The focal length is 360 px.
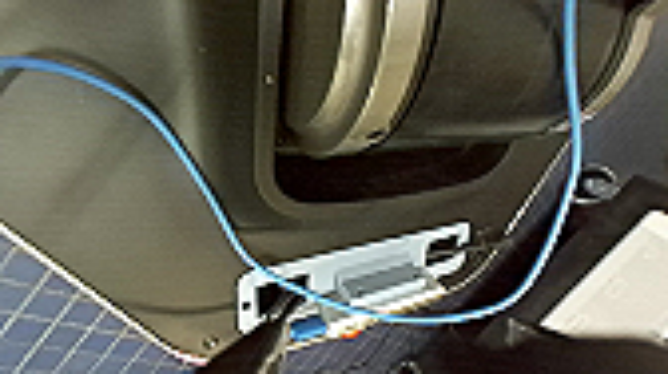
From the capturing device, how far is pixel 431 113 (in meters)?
0.15

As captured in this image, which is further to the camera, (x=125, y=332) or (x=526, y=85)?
(x=125, y=332)

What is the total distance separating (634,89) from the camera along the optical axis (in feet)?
3.42

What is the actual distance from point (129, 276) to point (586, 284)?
108.0 cm

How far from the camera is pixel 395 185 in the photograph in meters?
0.26

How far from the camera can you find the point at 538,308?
952 mm

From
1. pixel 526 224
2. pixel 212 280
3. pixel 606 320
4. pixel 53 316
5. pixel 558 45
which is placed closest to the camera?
pixel 558 45

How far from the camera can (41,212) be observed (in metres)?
0.17

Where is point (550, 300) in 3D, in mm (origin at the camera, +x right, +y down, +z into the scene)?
(595, 279, 946)

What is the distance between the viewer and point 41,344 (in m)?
0.55

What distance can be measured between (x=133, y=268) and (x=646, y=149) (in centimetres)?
167.6

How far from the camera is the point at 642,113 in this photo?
1.13 metres

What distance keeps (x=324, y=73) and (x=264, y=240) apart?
0.420 feet

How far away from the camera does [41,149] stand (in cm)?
16.1

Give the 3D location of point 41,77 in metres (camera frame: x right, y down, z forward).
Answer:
(-0.124, -0.051, 0.153)

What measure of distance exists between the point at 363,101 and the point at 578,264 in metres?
1.07

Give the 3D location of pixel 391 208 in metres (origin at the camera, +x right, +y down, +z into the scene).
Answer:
(0.044, 0.009, 0.248)

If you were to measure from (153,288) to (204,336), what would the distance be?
0.178 feet

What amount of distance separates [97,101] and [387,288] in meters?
0.22

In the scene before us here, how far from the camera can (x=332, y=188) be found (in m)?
0.24

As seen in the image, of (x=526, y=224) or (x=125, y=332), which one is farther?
(x=526, y=224)

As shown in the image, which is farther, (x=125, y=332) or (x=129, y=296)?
(x=125, y=332)

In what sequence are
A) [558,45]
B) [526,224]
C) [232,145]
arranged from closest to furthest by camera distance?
1. [558,45]
2. [232,145]
3. [526,224]
